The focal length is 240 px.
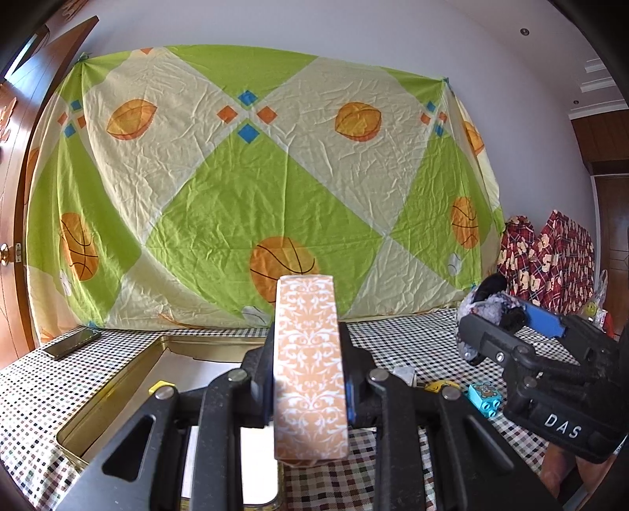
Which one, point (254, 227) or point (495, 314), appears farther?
point (254, 227)

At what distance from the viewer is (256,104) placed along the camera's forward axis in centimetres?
44.5

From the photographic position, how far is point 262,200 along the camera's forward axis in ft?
1.546

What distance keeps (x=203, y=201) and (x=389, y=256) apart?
43.5 cm

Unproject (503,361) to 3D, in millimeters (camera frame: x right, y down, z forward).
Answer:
(100, 47, 85)

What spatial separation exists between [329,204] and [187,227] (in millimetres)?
303

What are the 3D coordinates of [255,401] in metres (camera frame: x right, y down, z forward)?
(-0.018, 0.045, 0.071)

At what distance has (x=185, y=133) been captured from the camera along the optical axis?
0.413 meters

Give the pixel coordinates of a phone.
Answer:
(73, 343)

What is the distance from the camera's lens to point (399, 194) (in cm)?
54.9

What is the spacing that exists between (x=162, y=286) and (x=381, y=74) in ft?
2.685

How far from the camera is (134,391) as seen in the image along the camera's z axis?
224mm

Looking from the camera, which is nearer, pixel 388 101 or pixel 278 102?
pixel 278 102

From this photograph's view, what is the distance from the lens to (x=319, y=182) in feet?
1.635

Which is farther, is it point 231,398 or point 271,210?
point 271,210

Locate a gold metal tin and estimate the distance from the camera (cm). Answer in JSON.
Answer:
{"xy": [118, 377], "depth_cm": 19.8}

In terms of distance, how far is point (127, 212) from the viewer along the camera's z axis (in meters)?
0.405

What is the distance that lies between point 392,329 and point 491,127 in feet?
2.959

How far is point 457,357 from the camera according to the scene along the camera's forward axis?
348 mm
